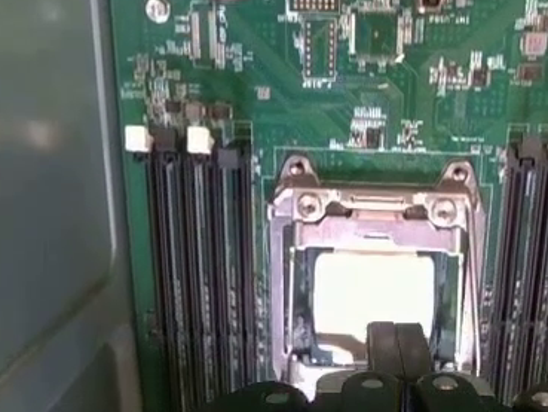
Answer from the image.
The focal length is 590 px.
how far away is the green motherboard at 467,34 from the camera in this shot
Answer: 17.9 cm
nearer the camera? point 161,174 or point 17,372
Answer: Point 17,372
Where along the depth axis is point 276,109, counting from the camera?
Answer: 19.8 cm
What depth does the camera see the silvery cpu cover at 374,208 at?
Answer: 19.8 cm
What's the camera depth reading for point 520,272?
Answer: 19.8 cm
I'd like the distance from the camera to point 213,82.
Answer: 19.9 cm
